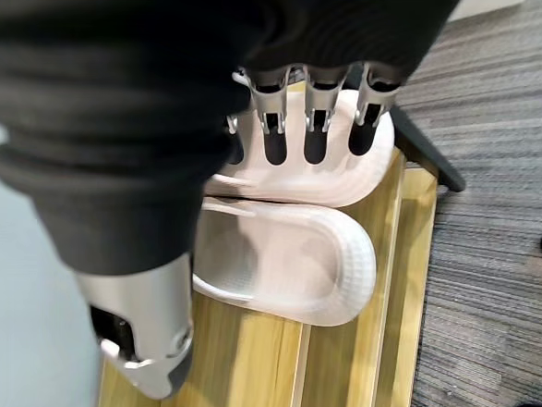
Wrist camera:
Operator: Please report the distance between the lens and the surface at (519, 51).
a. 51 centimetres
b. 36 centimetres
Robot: a
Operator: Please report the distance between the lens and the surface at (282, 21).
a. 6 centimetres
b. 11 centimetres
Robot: a
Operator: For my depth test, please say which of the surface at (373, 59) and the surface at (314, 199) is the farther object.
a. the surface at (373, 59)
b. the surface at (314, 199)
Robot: b
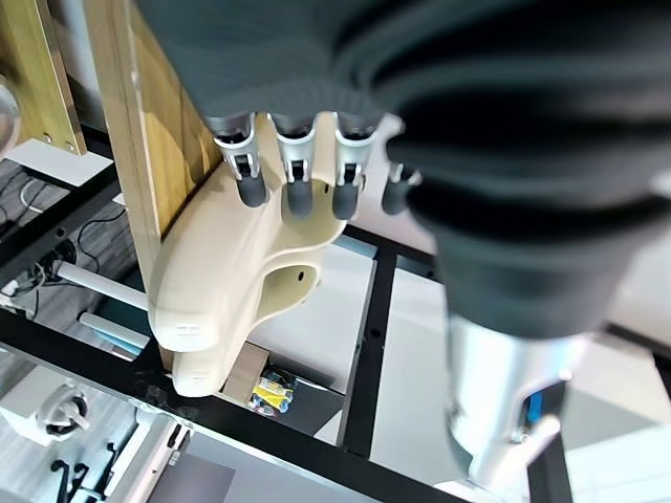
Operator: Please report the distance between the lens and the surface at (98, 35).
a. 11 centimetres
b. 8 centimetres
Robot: a
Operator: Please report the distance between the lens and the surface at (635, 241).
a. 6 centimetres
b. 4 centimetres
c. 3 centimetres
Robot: b
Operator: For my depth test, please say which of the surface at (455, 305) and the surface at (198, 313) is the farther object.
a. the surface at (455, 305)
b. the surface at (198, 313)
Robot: b
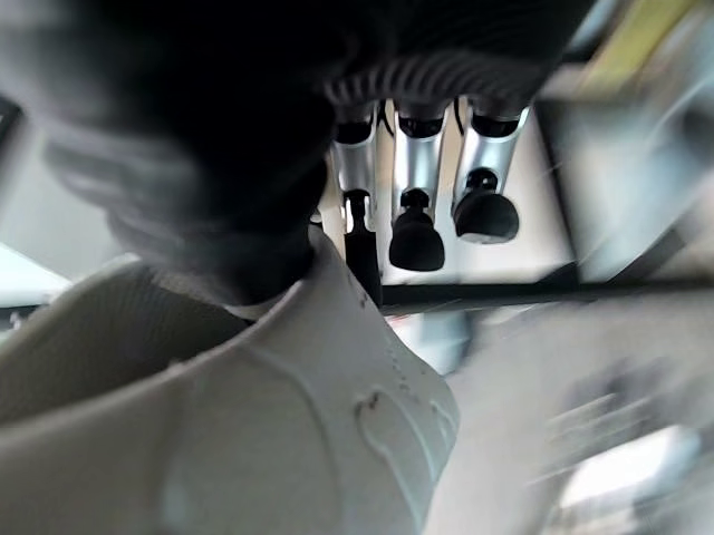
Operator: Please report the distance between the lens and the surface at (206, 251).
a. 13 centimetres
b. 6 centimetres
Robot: b
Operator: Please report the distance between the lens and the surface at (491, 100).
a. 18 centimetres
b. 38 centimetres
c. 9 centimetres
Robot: c
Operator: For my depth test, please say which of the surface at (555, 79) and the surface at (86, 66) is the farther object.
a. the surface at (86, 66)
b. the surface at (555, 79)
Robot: b
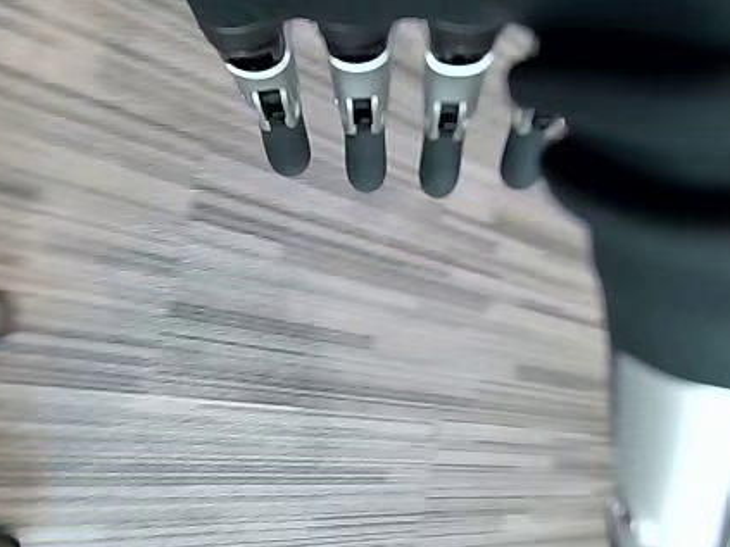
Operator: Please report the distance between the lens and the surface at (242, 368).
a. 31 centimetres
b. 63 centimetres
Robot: b
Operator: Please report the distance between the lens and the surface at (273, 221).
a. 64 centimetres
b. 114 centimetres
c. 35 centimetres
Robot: a
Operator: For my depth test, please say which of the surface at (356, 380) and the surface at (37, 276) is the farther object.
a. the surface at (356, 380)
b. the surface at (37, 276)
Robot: a
